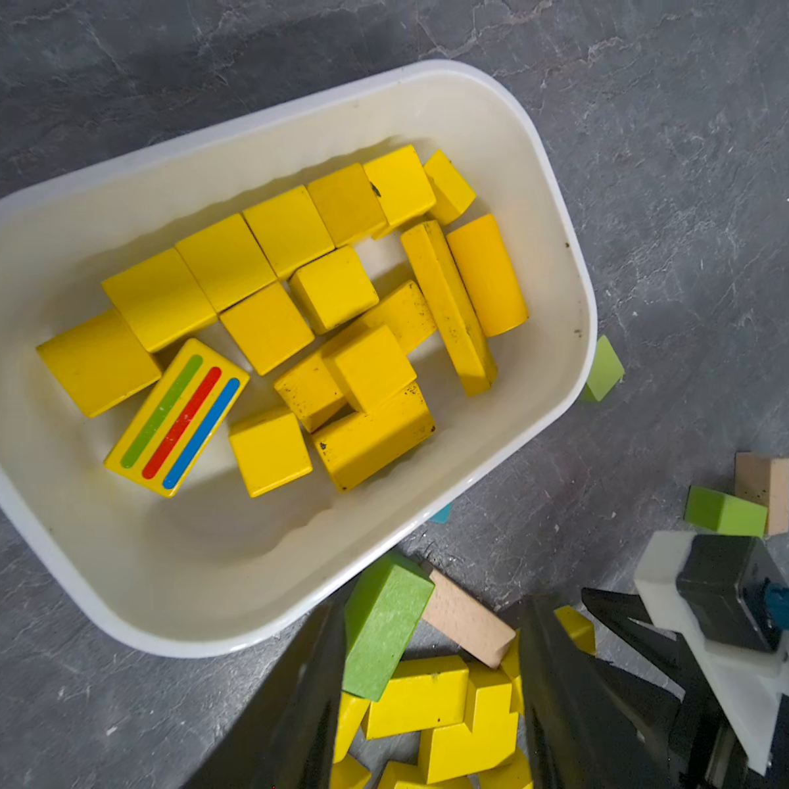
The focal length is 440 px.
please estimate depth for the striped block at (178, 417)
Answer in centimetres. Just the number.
18.0

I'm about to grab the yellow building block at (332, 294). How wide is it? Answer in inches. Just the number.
1.3

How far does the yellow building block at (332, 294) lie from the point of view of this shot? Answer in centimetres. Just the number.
20.5

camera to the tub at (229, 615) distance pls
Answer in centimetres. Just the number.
17.1

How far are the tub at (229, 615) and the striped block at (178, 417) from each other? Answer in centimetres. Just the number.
7.6

